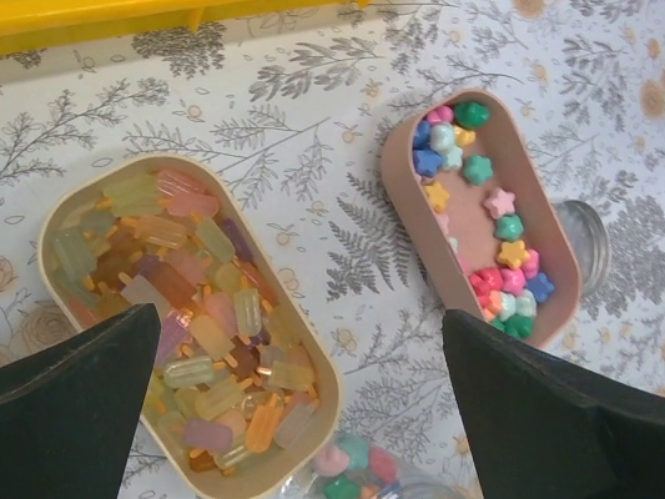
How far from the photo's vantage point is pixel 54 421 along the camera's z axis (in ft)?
0.280

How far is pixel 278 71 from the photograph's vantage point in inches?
12.87

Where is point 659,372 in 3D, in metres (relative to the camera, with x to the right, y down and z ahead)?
(0.316, 0.119, 0.486)

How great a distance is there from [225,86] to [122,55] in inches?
2.46

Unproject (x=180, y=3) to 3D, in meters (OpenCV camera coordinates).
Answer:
(-0.076, -0.123, 0.241)

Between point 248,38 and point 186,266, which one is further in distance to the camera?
point 248,38

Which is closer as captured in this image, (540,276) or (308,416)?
(308,416)

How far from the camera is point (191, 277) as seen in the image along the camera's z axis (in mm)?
270

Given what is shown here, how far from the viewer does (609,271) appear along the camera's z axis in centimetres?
46.3

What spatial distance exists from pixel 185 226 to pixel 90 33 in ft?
0.397

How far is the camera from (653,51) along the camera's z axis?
0.514m

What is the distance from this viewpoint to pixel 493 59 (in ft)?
1.361

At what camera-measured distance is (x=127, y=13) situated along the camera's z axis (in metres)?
0.231

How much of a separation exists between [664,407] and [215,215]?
0.772ft

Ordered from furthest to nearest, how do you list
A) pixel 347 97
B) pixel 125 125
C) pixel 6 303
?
pixel 347 97 → pixel 125 125 → pixel 6 303

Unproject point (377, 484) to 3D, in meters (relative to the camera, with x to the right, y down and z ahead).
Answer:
(0.028, 0.147, 0.303)

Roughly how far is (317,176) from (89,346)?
0.804ft

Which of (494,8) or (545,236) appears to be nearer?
(545,236)

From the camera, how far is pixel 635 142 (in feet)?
1.614

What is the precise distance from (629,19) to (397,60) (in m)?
0.289

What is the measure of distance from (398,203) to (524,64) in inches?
7.70

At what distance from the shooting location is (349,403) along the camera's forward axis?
0.334m

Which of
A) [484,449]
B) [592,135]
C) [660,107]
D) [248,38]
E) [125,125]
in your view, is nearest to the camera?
[484,449]
